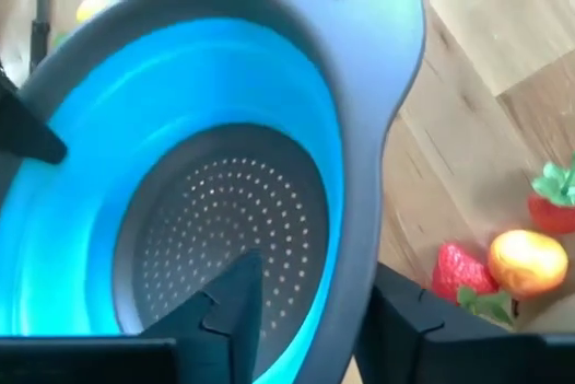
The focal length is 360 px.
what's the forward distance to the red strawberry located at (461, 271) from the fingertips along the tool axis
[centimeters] 5.8 centimeters along the approach axis.
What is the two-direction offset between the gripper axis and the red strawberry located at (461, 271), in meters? Shift 0.086 meters right and 0.043 meters down.
